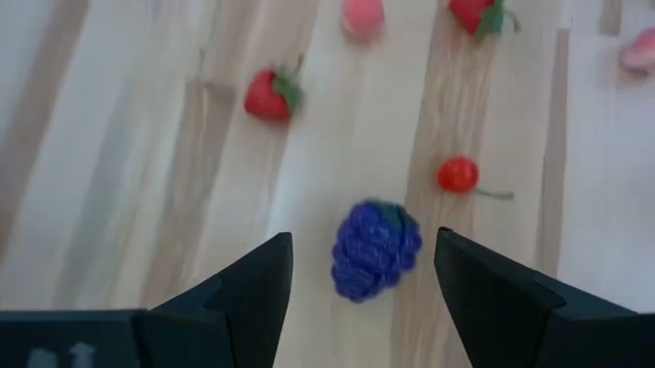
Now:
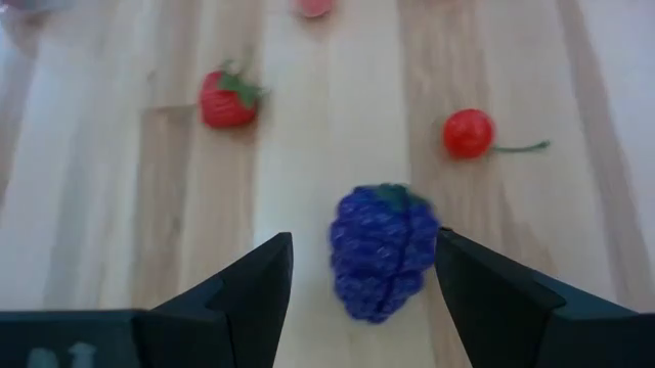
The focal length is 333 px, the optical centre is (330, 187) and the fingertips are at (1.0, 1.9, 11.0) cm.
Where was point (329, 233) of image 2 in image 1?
[337, 227]
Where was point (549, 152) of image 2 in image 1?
[512, 202]
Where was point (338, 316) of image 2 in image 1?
[326, 289]
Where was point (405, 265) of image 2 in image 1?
[393, 267]
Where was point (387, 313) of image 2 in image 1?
[368, 297]
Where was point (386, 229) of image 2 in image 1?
[384, 239]
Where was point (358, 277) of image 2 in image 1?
[353, 267]
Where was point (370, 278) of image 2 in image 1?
[361, 269]
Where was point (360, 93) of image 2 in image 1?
[382, 116]
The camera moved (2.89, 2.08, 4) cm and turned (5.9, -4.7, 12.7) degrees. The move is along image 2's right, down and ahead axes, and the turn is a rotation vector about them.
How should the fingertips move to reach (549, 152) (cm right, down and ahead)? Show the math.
Match in image 1: (512, 202)
Lens distortion: small
With the camera's turn undone = (512, 202) rotated by (-5.9, 4.7, -12.7) degrees = (552, 192)
Disparity in y = 192 - 152 = 40 px
Pixels from centre = 192 - 187 = 5 px
Depth = (focal length * move down - pixels from centre * move ahead) / disparity = (333 * 2.08 - 5 * 4) / 40 = (692.64 - 20) / 40 = 672.64 / 40 = 16.8 cm
Right of the camera ≈ 11.2 cm
Down from the camera ≈ -1.8 cm
Offset = (right, down, depth) - fingertips = (11.2, -1.8, 16.8) - (1.0, 1.9, 11.0) = (10.2, -3.7, 5.8) cm
Between the fingers? no
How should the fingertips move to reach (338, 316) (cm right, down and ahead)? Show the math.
Match in image 1: (326, 289)
Lens distortion: small
With the camera's turn undone = (326, 289) rotated by (-5.9, 4.7, -12.7) degrees = (381, 323)
Disparity in x = 381 - 338 = 43 px
Pixels from centre = 381 - 330 = 51 px
Depth = (focal length * move right - pixels from centre * move ahead) / disparity = (333 * 2.89 - 51 * 4) / 43 = (962.37 - 204) / 43 = 758.37 / 43 = 17.6 cm
Right of the camera = (x - centre x) * depth / focal length = (338 - 330) * 17.6 / 333 = 0.4 cm
Down from the camera = (y - centre y) * depth / focal length = (316 - 187) * 17.6 / 333 = 6.8 cm
Offset = (right, down, depth) - fingertips = (0.4, 6.8, 17.6) - (1.0, 1.9, 11.0) = (-0.6, 4.9, 6.6) cm
Between the fingers? no
